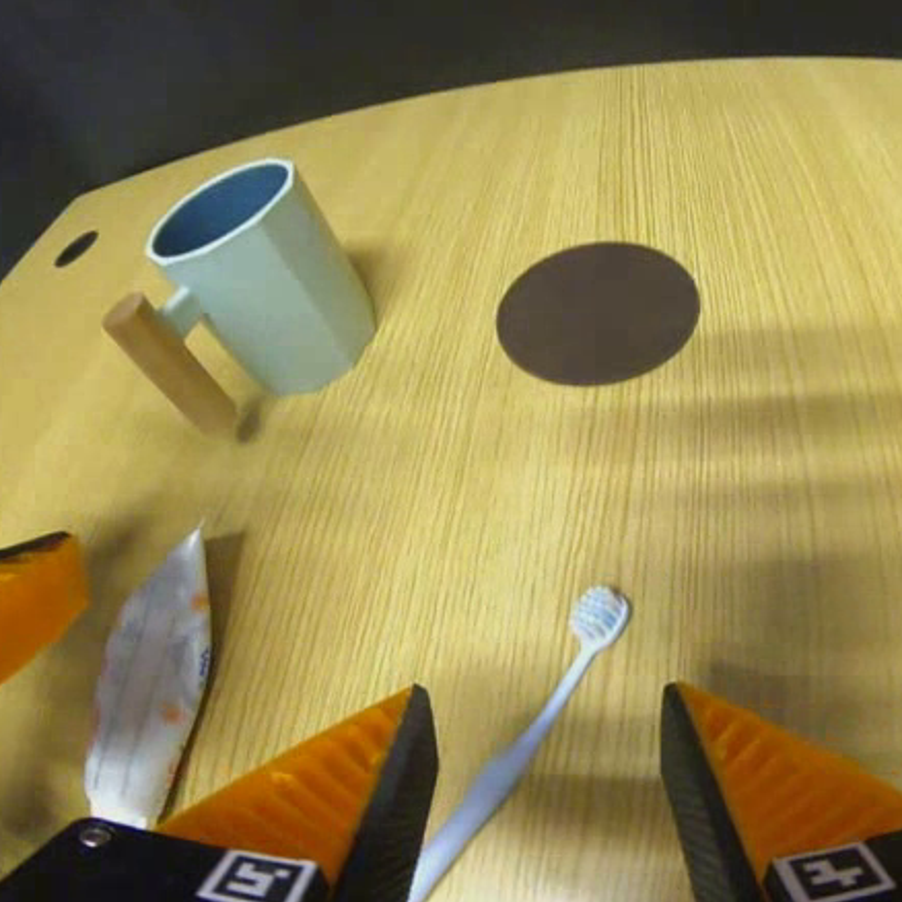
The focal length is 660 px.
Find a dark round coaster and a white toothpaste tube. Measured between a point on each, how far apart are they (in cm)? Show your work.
Dark round coaster: at (598, 314), depth ~ 29.0 cm
White toothpaste tube: at (151, 674), depth ~ 19.6 cm
Offset in the image plane ~ 23.1 cm
Depth offset = 29.0 - 19.6 = 9.4 cm
Distance = sqrt(offset in the image plane**2 + depth offset**2) = sqrt(23.1**2 + 9.4**2) = 24.9 cm
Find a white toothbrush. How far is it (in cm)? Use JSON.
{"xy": [513, 746], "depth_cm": 18.3}
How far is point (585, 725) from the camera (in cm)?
18.3
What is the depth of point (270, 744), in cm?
19.7
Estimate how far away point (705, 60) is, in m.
0.43
